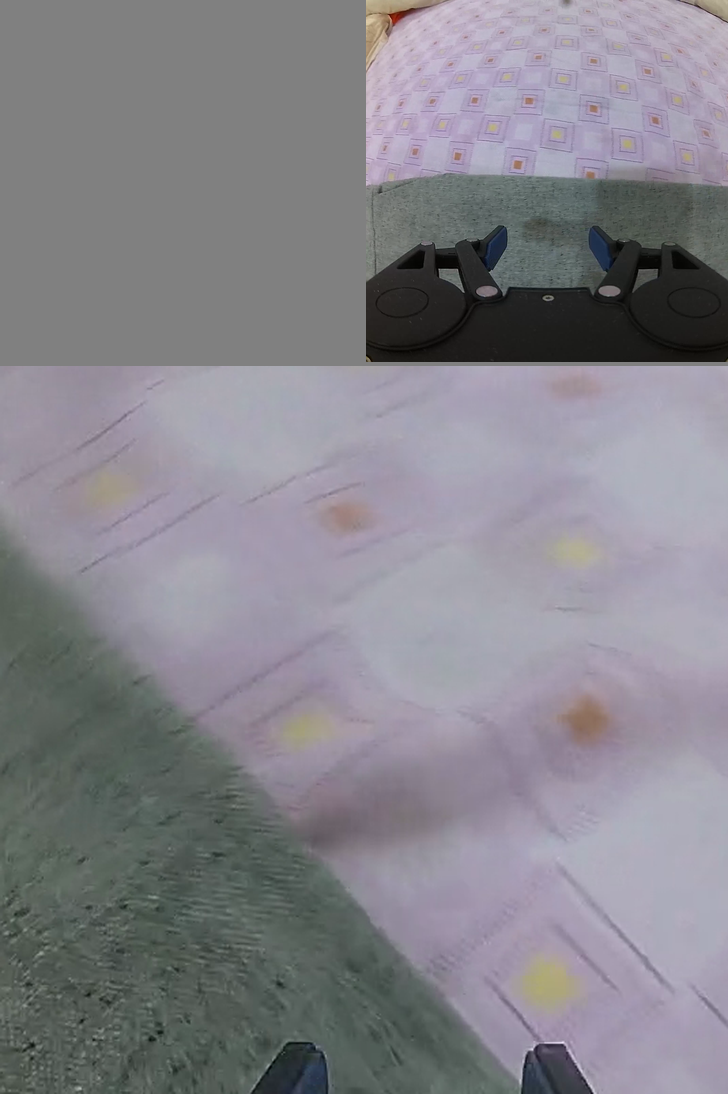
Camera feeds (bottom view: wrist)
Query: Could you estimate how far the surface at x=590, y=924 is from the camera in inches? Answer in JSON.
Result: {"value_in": 7.6}
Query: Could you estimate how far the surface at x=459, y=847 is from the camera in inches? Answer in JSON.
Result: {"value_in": 7.7}
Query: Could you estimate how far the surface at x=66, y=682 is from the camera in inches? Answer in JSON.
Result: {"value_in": 7.9}
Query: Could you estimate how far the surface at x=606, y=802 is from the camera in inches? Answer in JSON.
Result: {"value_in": 8.1}
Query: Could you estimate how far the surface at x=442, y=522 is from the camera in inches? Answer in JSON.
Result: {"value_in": 9.2}
